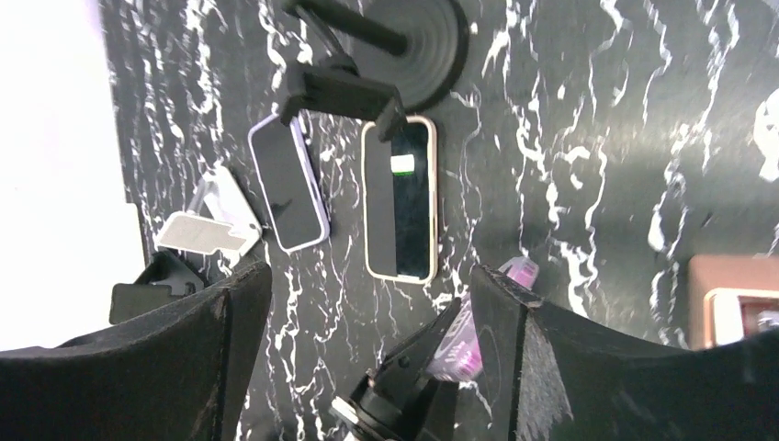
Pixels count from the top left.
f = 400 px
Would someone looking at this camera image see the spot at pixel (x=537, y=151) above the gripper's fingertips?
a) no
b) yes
b) yes

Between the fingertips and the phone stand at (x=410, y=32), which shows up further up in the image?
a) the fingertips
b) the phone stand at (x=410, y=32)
b) the phone stand at (x=410, y=32)

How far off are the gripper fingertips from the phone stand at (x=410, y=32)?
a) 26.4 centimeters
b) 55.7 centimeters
a) 26.4 centimeters

